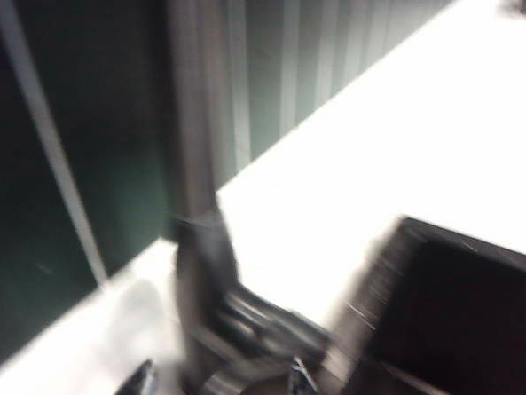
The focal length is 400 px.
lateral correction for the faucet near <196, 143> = Left.
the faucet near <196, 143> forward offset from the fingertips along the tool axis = 3.4in.
